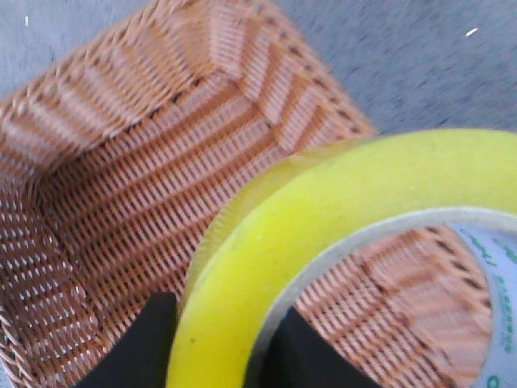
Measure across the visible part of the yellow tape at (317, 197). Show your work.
Physical span ≈ 7.0 cm
Edge pixels: (169, 375), (469, 130)
Span in the image = √((469 - 169)² + (375 - 130)²) = 387 px
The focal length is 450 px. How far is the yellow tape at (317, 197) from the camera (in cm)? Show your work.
Distance from the camera = focal length · physical span / span in the image = 450 · 7.0 / 387 = 8.1 cm
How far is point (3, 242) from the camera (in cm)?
30.0
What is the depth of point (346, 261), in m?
0.299
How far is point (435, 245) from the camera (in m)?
0.242
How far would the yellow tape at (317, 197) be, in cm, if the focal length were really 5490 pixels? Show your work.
Distance from the camera = focal length · physical span / span in the image = 5490 · 7.0 / 387 = 99.3 cm
